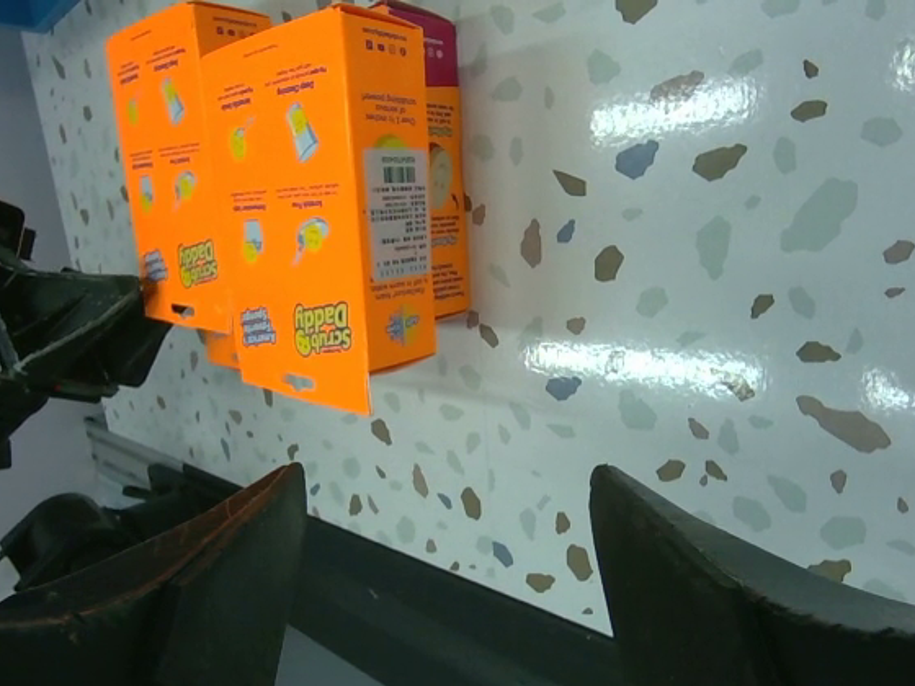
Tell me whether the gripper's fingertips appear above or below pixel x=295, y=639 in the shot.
above

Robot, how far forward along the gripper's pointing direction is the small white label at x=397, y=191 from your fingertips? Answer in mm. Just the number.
141

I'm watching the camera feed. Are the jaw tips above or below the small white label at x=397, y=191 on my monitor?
below

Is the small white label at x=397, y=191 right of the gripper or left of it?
left

